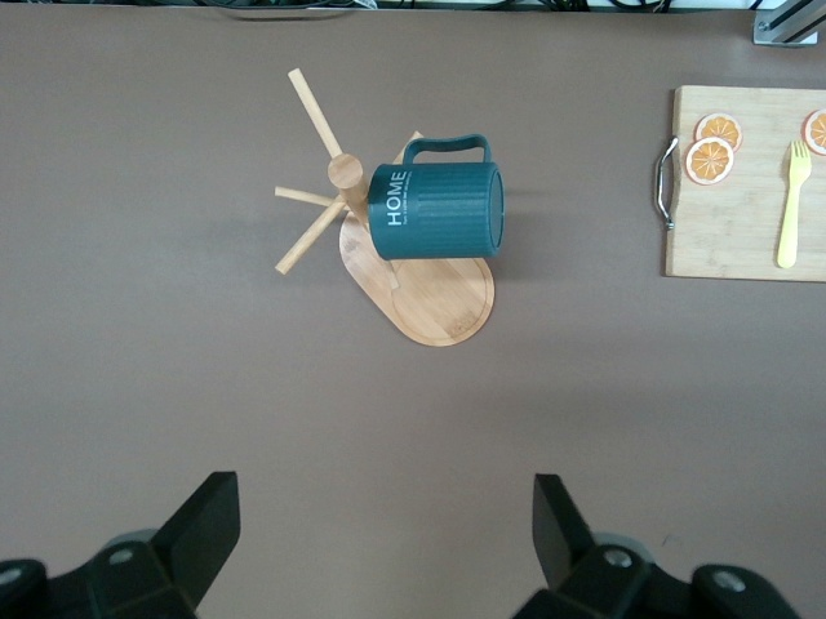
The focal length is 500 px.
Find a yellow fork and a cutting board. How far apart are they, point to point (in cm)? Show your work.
Yellow fork: pixel (802, 160), depth ~ 61.9 cm
Cutting board: pixel (724, 237), depth ~ 62.6 cm
Offset in the image plane ~ 13.3 cm
Depth offset = 62.6 - 61.9 = 0.7 cm
Total distance = sqrt(offset in the image plane**2 + depth offset**2) = sqrt(13.3**2 + 0.7**2) = 13.3 cm
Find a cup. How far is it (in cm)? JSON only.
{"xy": [429, 209], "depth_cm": 38.6}
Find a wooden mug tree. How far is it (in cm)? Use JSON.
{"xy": [436, 302], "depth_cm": 62.7}
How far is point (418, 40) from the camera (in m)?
0.622
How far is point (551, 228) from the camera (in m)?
0.637
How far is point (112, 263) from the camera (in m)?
0.627
